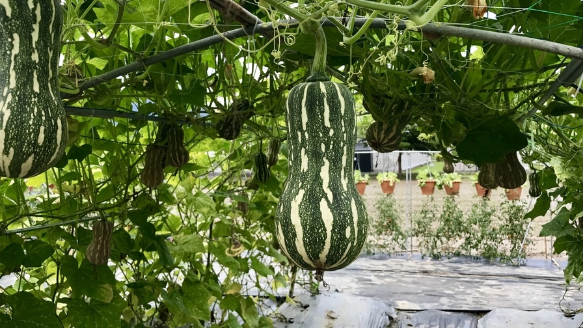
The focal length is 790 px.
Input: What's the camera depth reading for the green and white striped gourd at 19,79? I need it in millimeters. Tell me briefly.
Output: Approximately 999 mm.
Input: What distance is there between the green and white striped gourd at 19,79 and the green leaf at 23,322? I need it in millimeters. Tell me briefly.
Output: About 793 mm.
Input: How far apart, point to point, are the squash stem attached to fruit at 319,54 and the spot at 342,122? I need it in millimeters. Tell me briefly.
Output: It comes to 117 mm.
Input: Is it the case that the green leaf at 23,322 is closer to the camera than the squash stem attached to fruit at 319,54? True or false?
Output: False.
